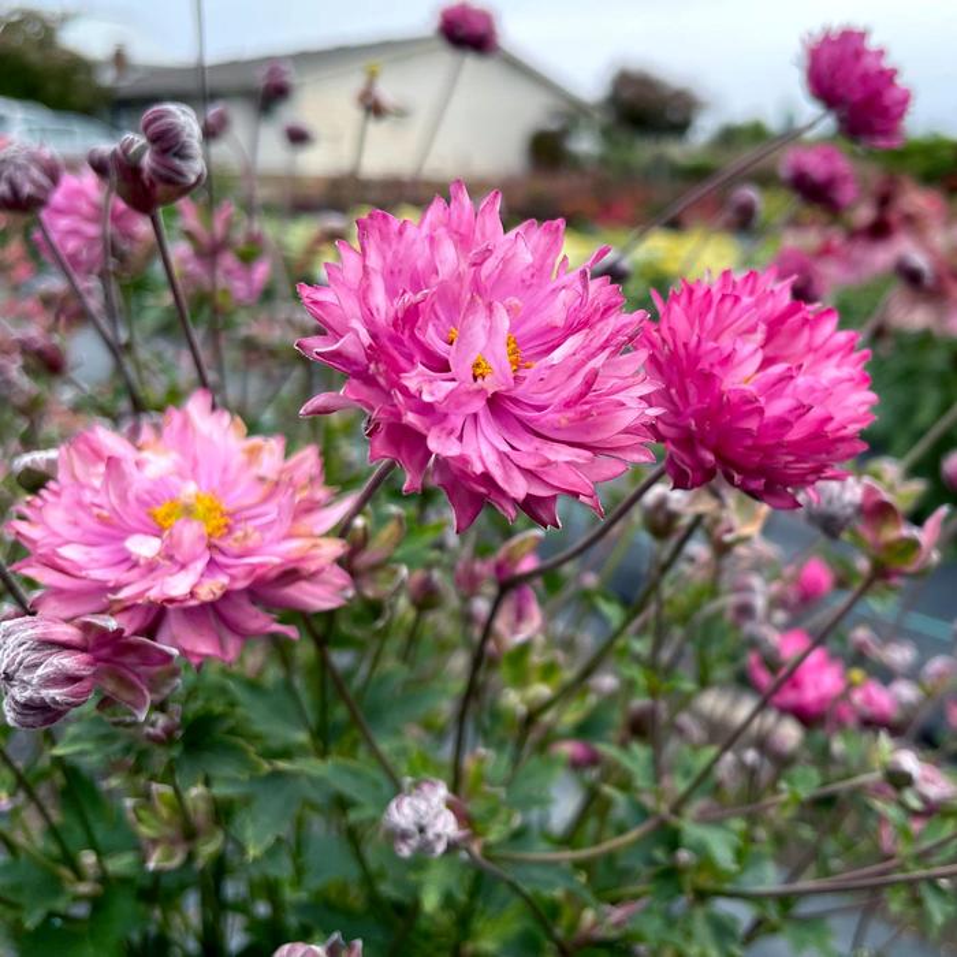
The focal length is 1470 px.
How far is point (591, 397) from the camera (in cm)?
26.2
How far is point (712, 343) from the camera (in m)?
0.273
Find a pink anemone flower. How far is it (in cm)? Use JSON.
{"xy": [483, 360], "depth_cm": 27.8}
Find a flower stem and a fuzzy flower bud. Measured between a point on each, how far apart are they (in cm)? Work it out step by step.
Flower stem: pixel (710, 764), depth ≈ 34.2 cm
Fuzzy flower bud: pixel (160, 159), depth ≈ 29.9 cm
Gap across the image ≈ 17.7 cm
Depth gap = 34.2 - 29.9 = 4.3 cm
Distance = sqrt(gap across the image^2 + depth gap^2) = sqrt(17.7^2 + 4.3^2) = 18.2 cm
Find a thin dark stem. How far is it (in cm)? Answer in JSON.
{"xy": [774, 689], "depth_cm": 34.2}
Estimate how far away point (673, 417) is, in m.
0.277
